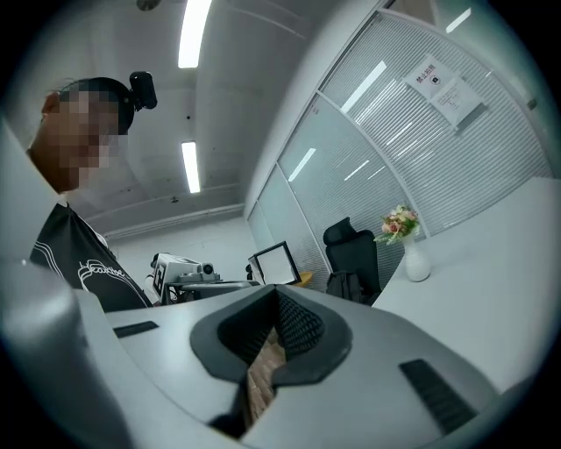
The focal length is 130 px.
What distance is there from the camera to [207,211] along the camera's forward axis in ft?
10.53

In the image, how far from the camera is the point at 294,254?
218.2 centimetres

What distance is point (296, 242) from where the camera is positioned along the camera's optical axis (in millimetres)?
2044

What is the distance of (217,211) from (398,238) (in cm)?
369.1

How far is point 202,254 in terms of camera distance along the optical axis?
3.19 metres

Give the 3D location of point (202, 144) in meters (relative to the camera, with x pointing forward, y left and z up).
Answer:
(2.430, 1.701, 1.706)

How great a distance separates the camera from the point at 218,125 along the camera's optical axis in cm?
221.0

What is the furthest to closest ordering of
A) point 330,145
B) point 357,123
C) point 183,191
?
point 183,191
point 330,145
point 357,123

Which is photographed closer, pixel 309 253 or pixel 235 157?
pixel 309 253

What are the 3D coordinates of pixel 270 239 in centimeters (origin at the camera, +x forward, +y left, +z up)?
(285.8, 19.6, -39.5)

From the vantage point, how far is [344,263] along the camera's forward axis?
3.433ft

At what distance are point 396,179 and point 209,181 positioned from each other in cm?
406.8

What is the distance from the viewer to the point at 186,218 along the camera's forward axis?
3.01 metres

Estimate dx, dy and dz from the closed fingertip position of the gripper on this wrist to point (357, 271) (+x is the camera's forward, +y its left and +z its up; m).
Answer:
(0.802, -0.612, -0.334)

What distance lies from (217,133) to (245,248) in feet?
9.71

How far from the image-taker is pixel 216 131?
2325mm

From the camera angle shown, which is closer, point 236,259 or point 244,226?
point 236,259

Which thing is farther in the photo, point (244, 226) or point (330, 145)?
point (244, 226)

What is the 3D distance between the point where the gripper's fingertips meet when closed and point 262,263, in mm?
1434

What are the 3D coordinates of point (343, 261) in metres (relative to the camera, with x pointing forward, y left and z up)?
(1.068, -0.558, -0.351)

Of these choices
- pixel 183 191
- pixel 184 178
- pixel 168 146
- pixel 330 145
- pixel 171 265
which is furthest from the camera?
pixel 183 191

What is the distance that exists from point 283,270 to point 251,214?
2420mm

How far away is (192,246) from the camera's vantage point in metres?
3.18

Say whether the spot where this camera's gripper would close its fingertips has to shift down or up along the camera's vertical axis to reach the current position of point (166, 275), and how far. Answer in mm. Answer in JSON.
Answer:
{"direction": "down", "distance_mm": 25}

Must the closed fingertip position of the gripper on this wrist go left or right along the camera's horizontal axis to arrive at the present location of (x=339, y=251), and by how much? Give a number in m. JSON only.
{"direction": "right", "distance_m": 0.546}

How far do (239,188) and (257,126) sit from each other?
1926 millimetres

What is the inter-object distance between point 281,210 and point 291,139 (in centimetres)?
109.0
